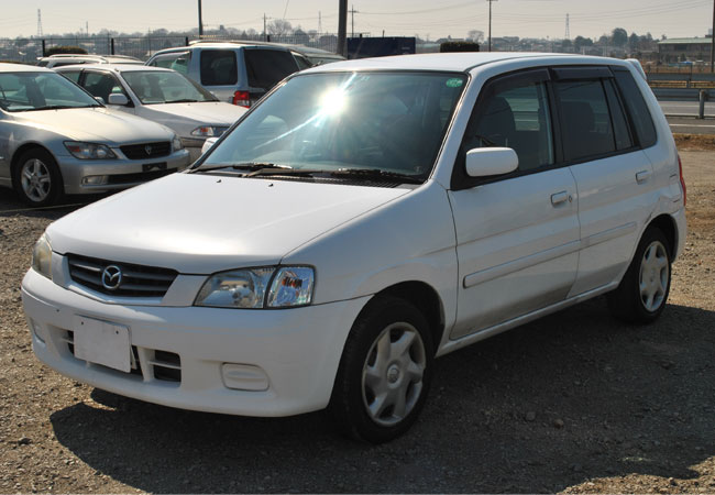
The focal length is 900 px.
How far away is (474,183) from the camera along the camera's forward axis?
4.37 metres

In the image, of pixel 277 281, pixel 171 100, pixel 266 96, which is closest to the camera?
pixel 277 281

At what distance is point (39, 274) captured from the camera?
13.7 feet

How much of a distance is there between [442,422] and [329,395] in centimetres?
82

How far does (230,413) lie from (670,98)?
33.2 m

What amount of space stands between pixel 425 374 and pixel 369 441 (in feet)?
1.44

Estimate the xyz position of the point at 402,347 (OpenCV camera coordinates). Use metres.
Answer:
(0.20, 0.44, 3.98)

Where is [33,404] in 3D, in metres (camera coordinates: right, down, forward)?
(-1.60, 0.77, 4.43)

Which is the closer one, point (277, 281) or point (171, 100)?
point (277, 281)

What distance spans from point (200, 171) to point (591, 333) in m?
2.73

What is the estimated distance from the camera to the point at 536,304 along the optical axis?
4.88m

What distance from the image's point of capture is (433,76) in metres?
4.77

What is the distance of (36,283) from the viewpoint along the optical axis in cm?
412

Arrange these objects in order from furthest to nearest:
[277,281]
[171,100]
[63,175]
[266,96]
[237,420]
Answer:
1. [171,100]
2. [63,175]
3. [266,96]
4. [237,420]
5. [277,281]

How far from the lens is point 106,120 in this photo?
34.2ft

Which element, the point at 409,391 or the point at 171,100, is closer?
the point at 409,391

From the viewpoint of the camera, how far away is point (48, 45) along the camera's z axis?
4659 cm

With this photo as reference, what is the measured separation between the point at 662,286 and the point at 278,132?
2.88 meters

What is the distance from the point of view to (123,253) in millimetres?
3766

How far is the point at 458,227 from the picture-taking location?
4.21 meters

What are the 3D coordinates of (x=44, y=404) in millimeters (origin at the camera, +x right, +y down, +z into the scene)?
(-1544, 773, 4434)

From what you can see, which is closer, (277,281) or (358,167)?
(277,281)

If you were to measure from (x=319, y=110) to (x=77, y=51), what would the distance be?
36926 millimetres
